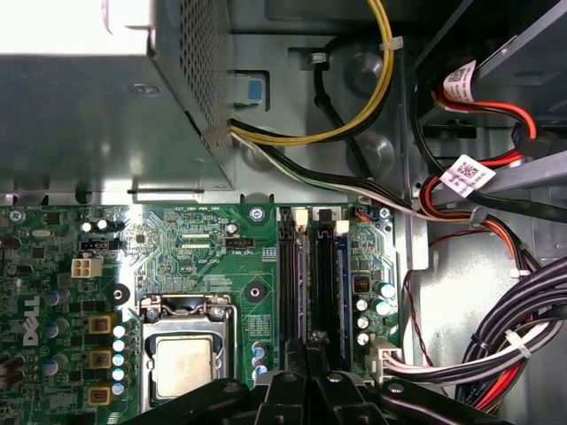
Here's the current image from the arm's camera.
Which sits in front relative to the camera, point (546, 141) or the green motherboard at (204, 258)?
Point (546, 141)

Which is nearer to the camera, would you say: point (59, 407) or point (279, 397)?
Point (279, 397)

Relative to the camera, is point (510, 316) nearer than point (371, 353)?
Yes

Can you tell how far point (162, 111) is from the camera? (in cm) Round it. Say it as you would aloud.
Eight centimetres

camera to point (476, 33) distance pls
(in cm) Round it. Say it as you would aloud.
Fifteen centimetres

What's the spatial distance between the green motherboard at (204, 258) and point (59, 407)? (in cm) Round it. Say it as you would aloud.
Eleven centimetres

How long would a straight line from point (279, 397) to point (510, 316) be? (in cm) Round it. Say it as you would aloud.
Twelve centimetres

